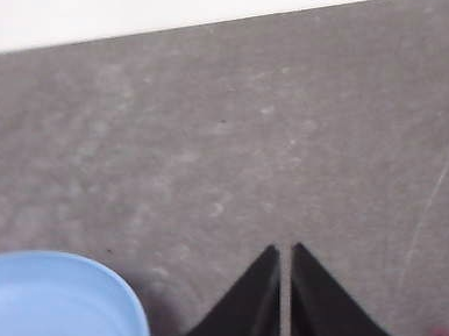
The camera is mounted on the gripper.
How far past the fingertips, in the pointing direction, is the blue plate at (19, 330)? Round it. 0.13 meters
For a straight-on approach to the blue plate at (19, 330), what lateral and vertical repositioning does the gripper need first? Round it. 0.15 meters left / 0.13 meters down
